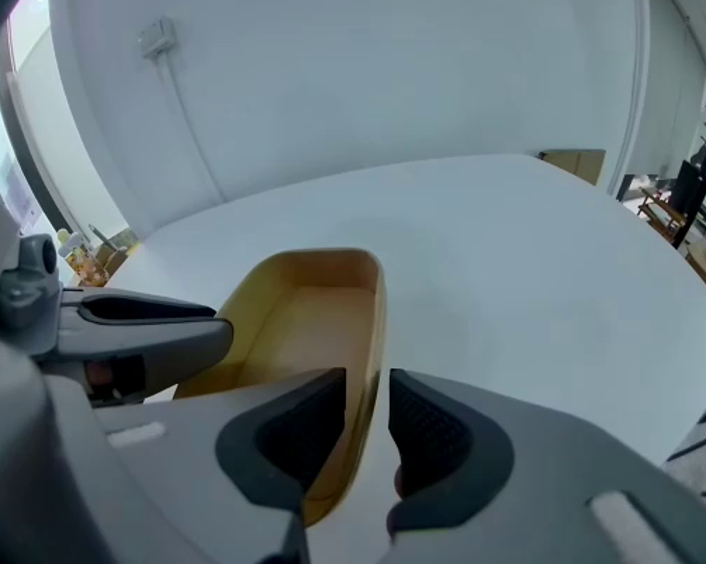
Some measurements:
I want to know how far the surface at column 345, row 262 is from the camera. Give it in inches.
6.2 in
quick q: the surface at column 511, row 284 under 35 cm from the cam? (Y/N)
Y
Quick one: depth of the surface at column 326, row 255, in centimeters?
16.0 cm
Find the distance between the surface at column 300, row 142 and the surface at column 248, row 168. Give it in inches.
6.2 in
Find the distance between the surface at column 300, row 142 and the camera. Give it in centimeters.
47.4 cm
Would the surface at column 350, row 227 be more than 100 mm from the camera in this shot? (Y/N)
Y
